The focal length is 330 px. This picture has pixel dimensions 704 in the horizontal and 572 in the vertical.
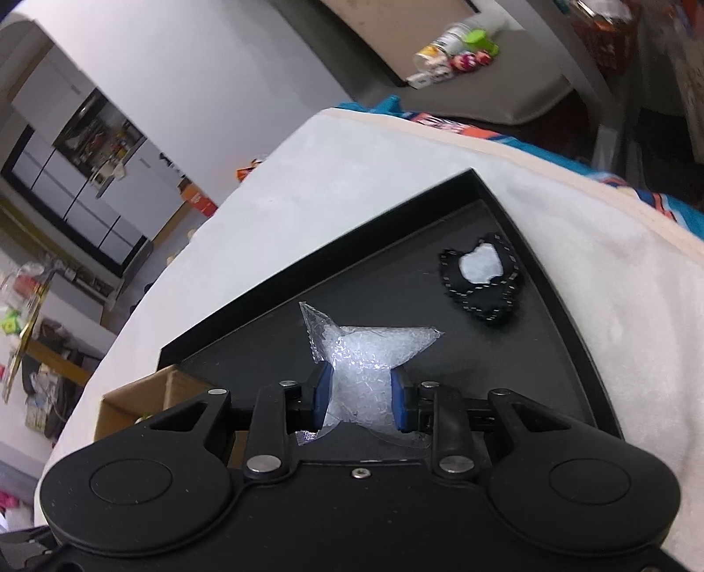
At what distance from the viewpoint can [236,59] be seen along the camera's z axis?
1.14 m

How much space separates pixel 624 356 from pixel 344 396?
161 millimetres

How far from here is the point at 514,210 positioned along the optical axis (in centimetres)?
23.3

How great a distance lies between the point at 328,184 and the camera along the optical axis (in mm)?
416

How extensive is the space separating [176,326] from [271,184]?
0.28 m

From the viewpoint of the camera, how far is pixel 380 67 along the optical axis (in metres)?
0.58

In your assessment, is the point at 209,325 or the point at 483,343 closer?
the point at 483,343

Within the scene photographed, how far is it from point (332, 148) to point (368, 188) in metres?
0.16

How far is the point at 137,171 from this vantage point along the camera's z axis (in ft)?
6.72

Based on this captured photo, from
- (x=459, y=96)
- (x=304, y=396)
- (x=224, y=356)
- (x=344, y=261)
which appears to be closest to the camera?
(x=304, y=396)

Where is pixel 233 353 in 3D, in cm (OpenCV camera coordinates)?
(-13.4, 6.6, 32.6)

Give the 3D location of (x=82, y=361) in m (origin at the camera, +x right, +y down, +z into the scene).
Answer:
(-1.536, 0.389, 1.302)

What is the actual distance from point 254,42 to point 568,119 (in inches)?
55.75

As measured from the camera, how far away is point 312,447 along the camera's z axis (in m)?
0.22

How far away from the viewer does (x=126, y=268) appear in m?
2.76

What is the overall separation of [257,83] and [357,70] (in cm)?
94.4

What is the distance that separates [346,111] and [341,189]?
0.763 ft

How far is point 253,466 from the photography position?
55 mm

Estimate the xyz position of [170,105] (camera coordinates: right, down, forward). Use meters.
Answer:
(-0.848, -0.829, 1.112)

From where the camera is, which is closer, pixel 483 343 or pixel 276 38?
pixel 483 343

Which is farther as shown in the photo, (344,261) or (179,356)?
(179,356)

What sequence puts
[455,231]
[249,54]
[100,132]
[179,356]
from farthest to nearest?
1. [100,132]
2. [249,54]
3. [179,356]
4. [455,231]

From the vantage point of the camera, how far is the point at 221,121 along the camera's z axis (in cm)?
127.2
